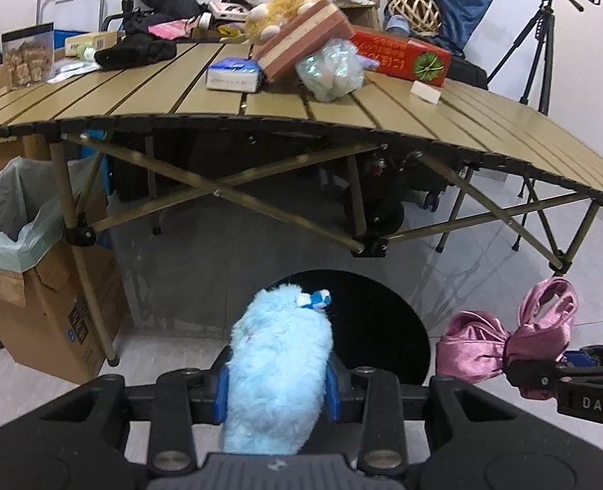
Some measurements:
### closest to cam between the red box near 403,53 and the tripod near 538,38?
The red box.

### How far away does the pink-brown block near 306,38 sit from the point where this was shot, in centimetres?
Roughly 31.9 centimetres.

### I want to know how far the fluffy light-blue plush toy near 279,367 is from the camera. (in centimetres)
Roughly 11.3 centimetres.

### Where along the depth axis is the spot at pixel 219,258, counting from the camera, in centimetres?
Roughly 90.5 centimetres.

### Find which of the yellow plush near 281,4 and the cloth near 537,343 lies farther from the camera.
The yellow plush.

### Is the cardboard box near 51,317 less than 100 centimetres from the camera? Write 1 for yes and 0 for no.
1

